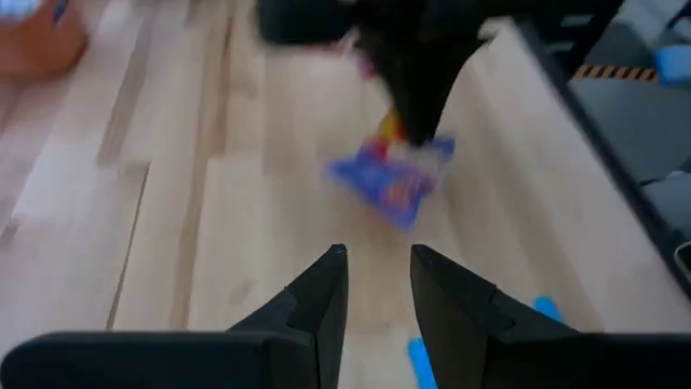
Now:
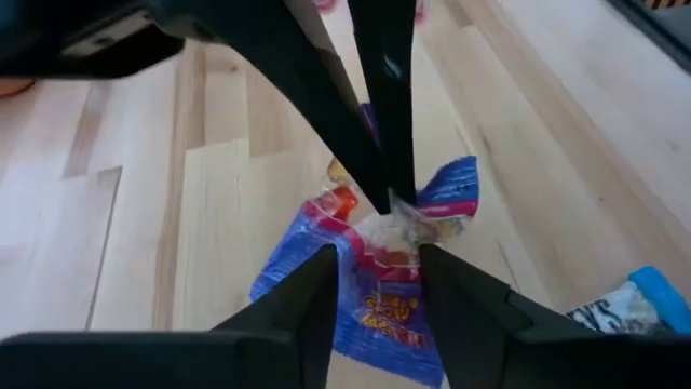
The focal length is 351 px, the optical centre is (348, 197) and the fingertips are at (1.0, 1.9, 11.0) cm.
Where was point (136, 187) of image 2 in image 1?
[163, 183]
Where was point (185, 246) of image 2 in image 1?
[203, 240]
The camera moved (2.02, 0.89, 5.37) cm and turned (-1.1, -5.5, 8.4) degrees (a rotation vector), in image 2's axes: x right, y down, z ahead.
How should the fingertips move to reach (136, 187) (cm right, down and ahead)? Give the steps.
Same point in image 1: (163, 183)
Lens distortion: small
With the camera's turn undone = (163, 183) rotated by (1.1, 5.5, -8.4) degrees = (203, 201)
Parallax in x = 203 - 136 = 67 px
Pixels from centre = 203 - 348 = -145 px
Depth = (focal length * move right - pixels from centre * move ahead) / parallax = (351 * 2.02 - (-145) * 5.37) / 67 = (709.02 - (-778.65)) / 67 = 1487.67 / 67 = 22.2 cm
Right of the camera: about -13.6 cm
Down from the camera: about -0.7 cm
From the fingertips = (right, down, depth) - fingertips = (-13.6, -0.7, 22.2) - (1.0, 1.9, 11.0) = (-14.6, -2.6, 11.2) cm
Is that point where the fingertips would close? no
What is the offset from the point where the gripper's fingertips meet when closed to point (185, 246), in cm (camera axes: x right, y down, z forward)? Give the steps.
Same point in image 1: (203, 240)
Lens distortion: small
With the camera's turn undone = (203, 240) rotated by (1.1, 5.5, -8.4) degrees = (248, 249)
Parallax in x = 248 - 185 = 63 px
Pixels from centre = 248 - 348 = -100 px
Depth = (focal length * move right - pixels from centre * move ahead) / parallax = (351 * 2.02 - (-100) * 5.37) / 63 = (709.02 - (-537)) / 63 = 1246.02 / 63 = 19.8 cm
Right of the camera = (x - centre x) * depth / focal length = (185 - 348) * 19.8 / 351 = -9.2 cm
Down from the camera = (y - centre y) * depth / focal length = (246 - 197) * 19.8 / 351 = 2.8 cm
From the fingertips = (right, down, depth) - fingertips = (-9.2, 2.8, 19.8) - (1.0, 1.9, 11.0) = (-10.2, 0.9, 8.8) cm
Is that point where the fingertips would close? no
